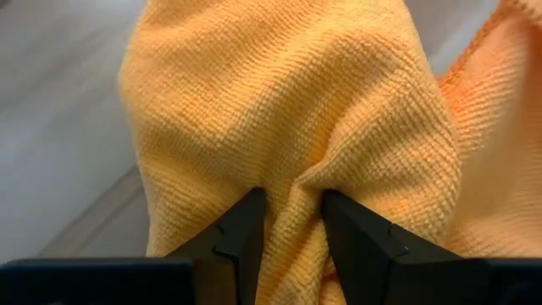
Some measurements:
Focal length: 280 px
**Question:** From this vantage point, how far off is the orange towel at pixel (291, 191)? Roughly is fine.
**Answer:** 10 cm

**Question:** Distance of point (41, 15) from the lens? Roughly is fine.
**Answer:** 12 cm

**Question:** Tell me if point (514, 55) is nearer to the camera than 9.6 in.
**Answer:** yes

